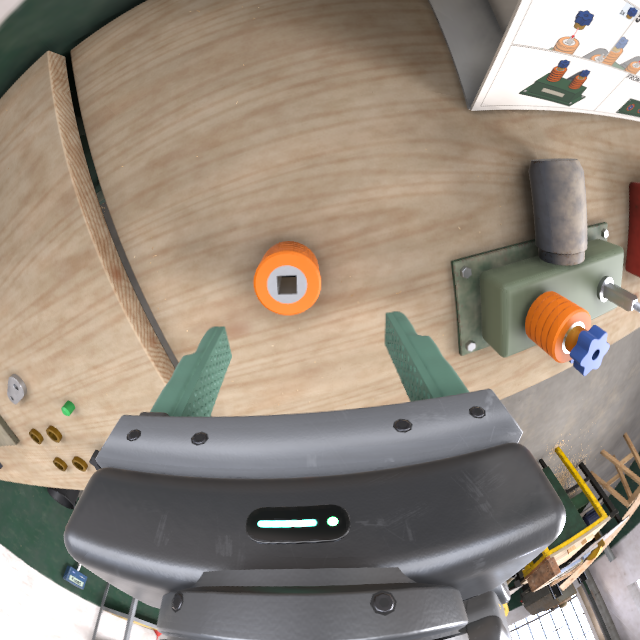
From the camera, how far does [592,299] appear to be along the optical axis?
0.864 feet

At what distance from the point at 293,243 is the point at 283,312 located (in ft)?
0.217

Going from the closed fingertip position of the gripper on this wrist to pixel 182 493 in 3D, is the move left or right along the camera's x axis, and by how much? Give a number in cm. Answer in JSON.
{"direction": "left", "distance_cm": 2.1}

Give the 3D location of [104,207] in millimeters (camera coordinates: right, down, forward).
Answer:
(-884, -461, 963)

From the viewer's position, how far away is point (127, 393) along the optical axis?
320 millimetres

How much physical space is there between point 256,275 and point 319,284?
0.054 m

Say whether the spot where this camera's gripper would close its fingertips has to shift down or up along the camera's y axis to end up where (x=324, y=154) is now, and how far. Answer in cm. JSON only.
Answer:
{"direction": "up", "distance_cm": 16.2}

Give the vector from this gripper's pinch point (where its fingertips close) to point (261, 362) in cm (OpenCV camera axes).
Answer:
(-6.0, 4.1, 17.9)

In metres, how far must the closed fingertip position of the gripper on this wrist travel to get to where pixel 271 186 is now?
0.171

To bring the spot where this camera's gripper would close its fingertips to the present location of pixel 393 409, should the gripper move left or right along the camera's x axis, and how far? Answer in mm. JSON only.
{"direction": "right", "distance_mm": 26}

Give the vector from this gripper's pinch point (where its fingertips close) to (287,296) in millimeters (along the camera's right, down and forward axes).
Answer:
(-20, -28, 94)

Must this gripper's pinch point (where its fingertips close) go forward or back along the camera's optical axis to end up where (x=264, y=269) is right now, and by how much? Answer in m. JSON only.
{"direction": "forward", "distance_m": 0.083}

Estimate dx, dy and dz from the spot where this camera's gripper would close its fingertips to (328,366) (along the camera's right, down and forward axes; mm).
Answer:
(17, 46, 186)

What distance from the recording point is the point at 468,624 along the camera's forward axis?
0.221 m

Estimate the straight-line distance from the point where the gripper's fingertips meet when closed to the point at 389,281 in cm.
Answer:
17.3

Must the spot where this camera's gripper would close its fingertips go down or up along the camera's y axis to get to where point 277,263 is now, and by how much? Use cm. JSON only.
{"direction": "up", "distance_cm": 5.5}

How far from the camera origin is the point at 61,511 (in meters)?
1.613

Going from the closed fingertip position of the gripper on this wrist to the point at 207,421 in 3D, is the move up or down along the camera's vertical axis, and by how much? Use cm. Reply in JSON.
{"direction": "down", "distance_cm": 1.9}

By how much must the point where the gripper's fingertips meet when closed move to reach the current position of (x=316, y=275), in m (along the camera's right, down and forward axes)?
(0.005, -0.046, 0.088)

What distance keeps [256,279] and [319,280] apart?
53 millimetres
